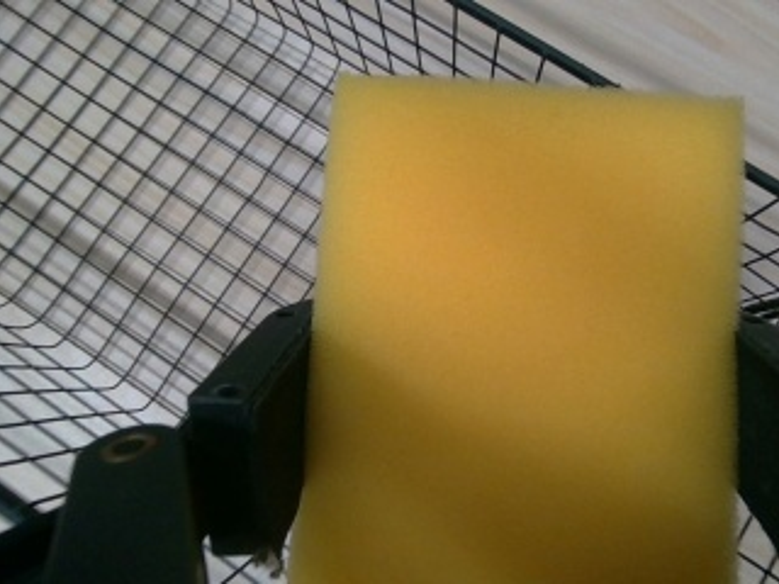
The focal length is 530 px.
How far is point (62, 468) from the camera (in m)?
0.185
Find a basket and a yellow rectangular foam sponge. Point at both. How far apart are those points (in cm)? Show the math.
Basket: pixel (137, 110), depth: about 20.3 cm
Yellow rectangular foam sponge: pixel (519, 414), depth: about 7.9 cm
Gap across the image: about 15.9 cm
Depth gap = 20.3 - 7.9 = 12.4 cm
Straight-line distance = sqrt(gap across the image^2 + depth gap^2) = sqrt(15.9^2 + 12.4^2) = 20.2 cm
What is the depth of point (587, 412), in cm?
7.9
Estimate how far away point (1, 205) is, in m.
0.198
